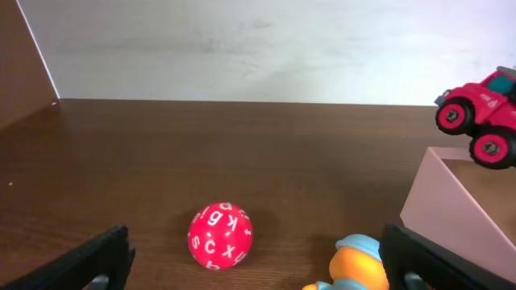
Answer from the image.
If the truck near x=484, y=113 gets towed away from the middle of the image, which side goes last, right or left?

Left.

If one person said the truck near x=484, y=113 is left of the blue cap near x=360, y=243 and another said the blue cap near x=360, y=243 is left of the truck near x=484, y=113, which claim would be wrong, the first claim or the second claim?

The first claim.

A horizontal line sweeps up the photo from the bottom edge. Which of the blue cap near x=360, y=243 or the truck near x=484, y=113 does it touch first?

The blue cap.

